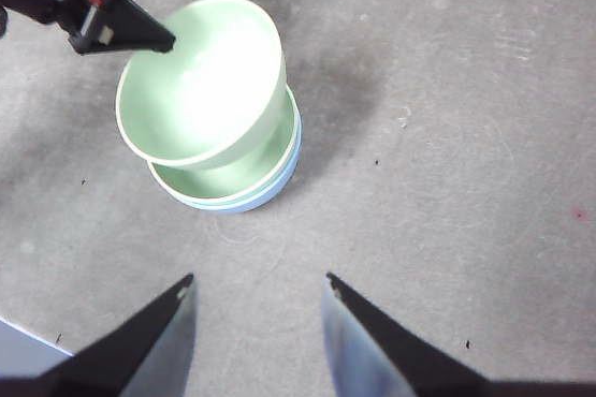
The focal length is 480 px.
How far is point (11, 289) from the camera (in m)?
0.480
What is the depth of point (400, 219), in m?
0.406
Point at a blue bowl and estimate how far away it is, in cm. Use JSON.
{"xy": [287, 166], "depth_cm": 39.3}
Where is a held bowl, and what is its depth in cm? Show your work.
Location: (200, 82)
Opposite edges: (119, 83), (285, 83)
Size in the image = 285 − 119 = 166 px
Actual size ≈ 12.6 cm
Distance = focal length × actual size ÷ size in the image = 480 × 12.6 ÷ 166 = 36.4 cm
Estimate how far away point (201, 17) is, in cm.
37.2
